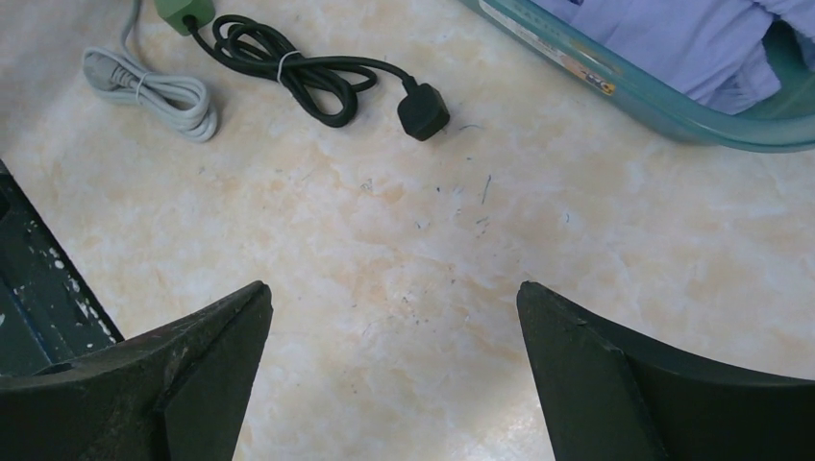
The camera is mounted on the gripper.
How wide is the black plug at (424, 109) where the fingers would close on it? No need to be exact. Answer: approximately 4 centimeters
